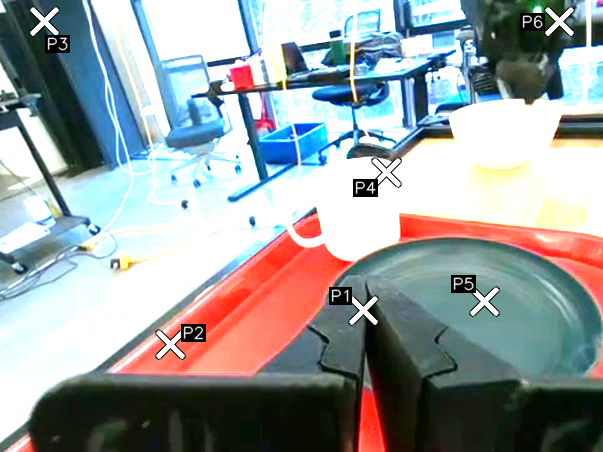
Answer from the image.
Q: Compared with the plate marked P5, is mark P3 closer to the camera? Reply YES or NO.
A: NO
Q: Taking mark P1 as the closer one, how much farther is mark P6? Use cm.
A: 41.3 cm
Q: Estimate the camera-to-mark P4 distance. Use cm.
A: 40.4 cm
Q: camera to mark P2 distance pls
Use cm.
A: 36.0 cm
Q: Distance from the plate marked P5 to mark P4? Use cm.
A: 15.5 cm
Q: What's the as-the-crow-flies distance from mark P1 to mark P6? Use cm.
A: 59.0 cm
